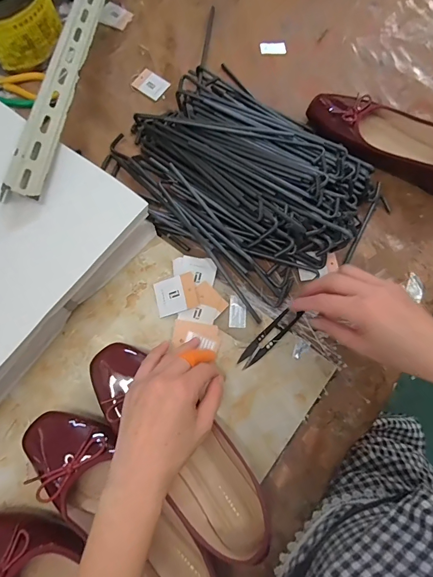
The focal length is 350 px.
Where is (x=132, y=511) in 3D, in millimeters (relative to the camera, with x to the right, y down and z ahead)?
(-65, 172, 272)

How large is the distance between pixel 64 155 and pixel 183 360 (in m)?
0.265

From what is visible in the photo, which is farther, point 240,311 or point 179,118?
point 179,118

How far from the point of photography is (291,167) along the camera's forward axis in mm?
447

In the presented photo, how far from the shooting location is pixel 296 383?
40.9cm

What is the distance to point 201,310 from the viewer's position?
41.9cm

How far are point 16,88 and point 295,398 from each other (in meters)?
0.590

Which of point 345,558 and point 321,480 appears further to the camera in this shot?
point 321,480

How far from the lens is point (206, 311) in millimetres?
419

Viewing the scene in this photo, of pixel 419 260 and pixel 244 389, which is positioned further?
pixel 419 260

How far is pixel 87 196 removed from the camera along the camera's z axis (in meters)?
0.389

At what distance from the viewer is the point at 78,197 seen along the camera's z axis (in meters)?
0.389

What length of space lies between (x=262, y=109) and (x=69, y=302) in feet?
1.212

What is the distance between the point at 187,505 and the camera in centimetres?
35.3

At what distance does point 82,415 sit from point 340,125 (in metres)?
0.496

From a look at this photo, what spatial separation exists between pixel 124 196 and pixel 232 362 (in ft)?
0.740

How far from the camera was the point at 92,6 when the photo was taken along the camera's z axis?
1.528ft

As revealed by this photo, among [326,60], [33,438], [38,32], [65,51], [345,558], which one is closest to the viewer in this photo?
[345,558]

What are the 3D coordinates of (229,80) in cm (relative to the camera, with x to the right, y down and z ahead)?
(2.0, -31.5, 53.3)

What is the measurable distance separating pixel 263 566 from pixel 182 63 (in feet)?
2.204

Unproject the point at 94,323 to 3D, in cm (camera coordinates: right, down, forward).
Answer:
(-14.6, 4.2, 42.2)

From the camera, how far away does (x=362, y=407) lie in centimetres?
40.2

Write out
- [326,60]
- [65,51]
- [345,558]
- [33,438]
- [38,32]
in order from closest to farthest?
[345,558] < [33,438] < [65,51] < [38,32] < [326,60]
